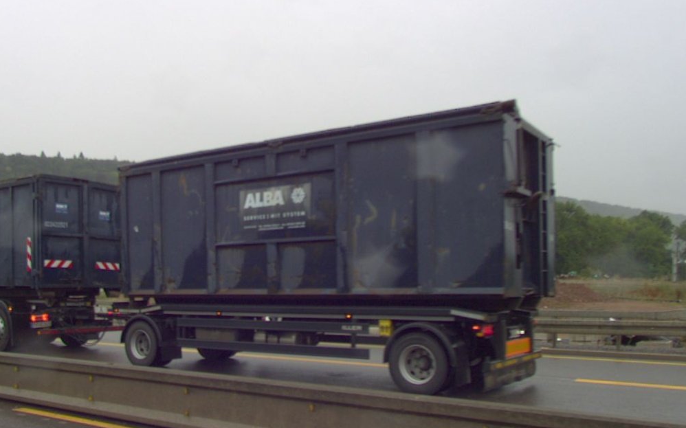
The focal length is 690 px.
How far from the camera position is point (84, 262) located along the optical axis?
540 inches

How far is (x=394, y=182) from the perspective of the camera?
9637mm

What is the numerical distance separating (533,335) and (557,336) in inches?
14.4

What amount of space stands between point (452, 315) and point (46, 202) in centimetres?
885

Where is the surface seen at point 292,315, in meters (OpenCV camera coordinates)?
(-0.78, 1.51, 10.50)

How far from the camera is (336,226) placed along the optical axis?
33.3 feet

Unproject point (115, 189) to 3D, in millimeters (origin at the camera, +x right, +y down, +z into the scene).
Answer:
(-5011, -559, 14693)

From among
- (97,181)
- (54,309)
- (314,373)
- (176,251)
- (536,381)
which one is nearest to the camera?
(536,381)

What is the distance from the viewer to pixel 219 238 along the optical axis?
1114cm

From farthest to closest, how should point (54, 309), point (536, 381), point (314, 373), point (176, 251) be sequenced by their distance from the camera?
point (54, 309) > point (176, 251) > point (314, 373) > point (536, 381)

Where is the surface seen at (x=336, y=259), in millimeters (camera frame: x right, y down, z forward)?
(-108, 647, 10119)

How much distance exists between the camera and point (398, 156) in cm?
968

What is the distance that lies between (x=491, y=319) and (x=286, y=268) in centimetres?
317

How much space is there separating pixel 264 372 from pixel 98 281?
5.16m

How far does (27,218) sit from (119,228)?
197 cm

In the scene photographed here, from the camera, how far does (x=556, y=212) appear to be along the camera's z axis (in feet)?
28.3

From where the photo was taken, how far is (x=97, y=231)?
14054mm

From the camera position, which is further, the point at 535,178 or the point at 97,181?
the point at 97,181

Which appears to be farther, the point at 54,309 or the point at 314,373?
the point at 54,309

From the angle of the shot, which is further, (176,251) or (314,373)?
(176,251)

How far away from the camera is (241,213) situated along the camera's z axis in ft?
35.9

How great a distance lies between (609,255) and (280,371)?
5.16 m

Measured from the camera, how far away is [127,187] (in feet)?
48.9
